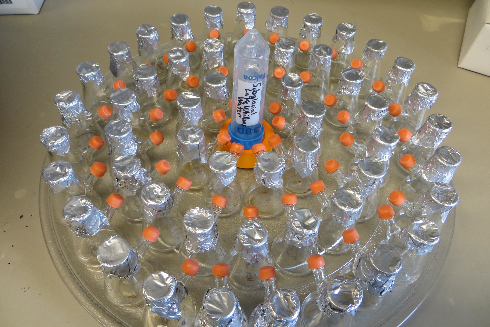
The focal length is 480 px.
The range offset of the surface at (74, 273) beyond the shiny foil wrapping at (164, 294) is 8 cm.
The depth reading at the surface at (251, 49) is 52 cm.
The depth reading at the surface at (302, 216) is 46 cm.
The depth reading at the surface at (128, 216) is 53 cm.
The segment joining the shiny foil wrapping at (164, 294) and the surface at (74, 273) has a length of 13 cm.
